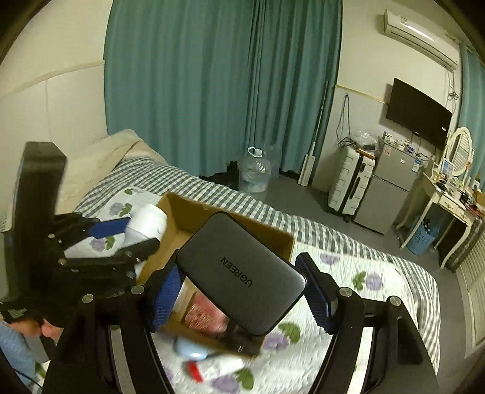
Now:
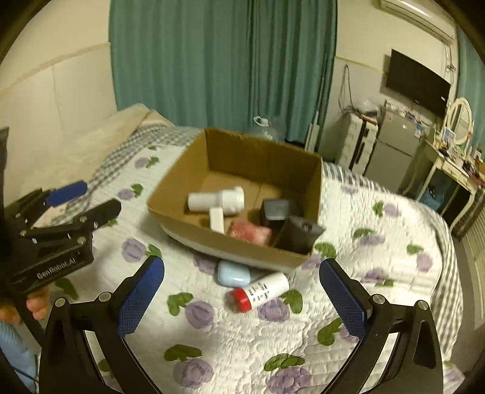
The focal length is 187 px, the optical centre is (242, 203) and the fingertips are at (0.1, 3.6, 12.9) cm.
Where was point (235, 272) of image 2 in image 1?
[193, 347]
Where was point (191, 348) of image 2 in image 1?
out of view
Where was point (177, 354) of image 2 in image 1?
out of view
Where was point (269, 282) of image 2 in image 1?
[223, 361]
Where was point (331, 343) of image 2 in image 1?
out of view
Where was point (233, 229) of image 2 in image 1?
[193, 303]
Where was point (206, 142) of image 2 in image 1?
[171, 206]
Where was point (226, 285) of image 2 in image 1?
[184, 355]
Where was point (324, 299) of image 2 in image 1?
[276, 381]
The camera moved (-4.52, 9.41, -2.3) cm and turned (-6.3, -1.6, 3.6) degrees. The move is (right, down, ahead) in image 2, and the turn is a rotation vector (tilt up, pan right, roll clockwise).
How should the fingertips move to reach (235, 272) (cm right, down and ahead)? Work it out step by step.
Match in image 1: (193, 347)
Lens distortion: too large to triangulate
Estimated depth ~ 25.4 cm
Right of the camera ~ -0.9 cm
Down from the camera ~ 9.8 cm
Offset = (right, down, depth) - fingertips = (-0.9, 9.8, 25.4) - (0.1, 3.6, 12.9) = (-1.0, 6.2, 12.5) cm
Would closing now pinch that exact spot? no
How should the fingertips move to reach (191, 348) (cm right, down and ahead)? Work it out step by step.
Match in image 1: out of view, so can't triangulate
Estimated depth ~ 17.7 cm
Right of the camera ~ -6.3 cm
Down from the camera ~ 18.2 cm
Offset = (right, down, depth) - fingertips = (-6.3, 18.2, 17.7) - (0.1, 3.6, 12.9) = (-6.4, 14.6, 4.8) cm
Would closing now pinch that exact spot? no
